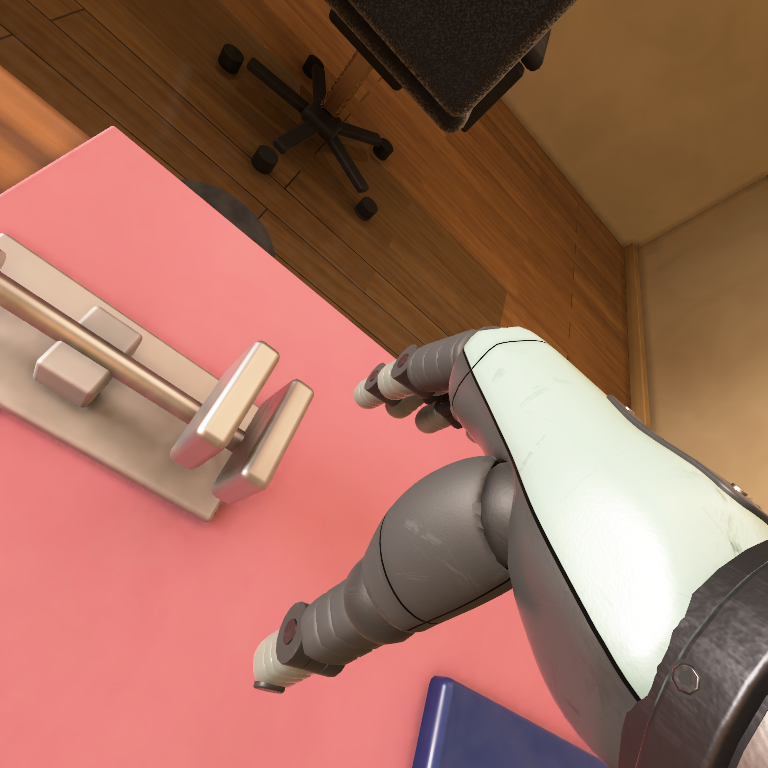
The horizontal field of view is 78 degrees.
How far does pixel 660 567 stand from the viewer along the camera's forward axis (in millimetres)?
66

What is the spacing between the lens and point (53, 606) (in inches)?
9.61

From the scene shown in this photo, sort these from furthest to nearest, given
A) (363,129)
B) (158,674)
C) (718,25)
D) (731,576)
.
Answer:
(718,25) > (363,129) > (158,674) > (731,576)

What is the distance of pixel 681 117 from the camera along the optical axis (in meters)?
2.949

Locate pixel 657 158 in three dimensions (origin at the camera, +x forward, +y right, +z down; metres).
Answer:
(3.151, 1.813, -1.495)

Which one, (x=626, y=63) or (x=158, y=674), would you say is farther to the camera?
(x=626, y=63)

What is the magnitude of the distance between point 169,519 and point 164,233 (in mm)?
213

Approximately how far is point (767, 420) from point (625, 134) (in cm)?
205.2

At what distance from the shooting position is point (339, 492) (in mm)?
376

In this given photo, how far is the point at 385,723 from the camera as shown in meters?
0.331

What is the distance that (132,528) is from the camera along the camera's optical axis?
0.278 meters

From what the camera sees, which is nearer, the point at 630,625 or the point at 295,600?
the point at 630,625

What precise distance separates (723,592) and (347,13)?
1.474 metres

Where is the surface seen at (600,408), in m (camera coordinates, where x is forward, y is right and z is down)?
(0.099, 0.045, 0.005)

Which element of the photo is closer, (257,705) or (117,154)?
(257,705)

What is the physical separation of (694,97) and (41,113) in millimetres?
3622

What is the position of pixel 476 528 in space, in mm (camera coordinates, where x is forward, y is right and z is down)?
(94, 18, 29)

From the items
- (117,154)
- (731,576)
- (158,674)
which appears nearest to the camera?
(731,576)

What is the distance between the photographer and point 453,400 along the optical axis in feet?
0.423

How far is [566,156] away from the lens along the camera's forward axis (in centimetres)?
330.3

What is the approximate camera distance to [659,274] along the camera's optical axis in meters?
3.256

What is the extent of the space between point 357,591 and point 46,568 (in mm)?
218

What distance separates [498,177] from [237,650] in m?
2.822
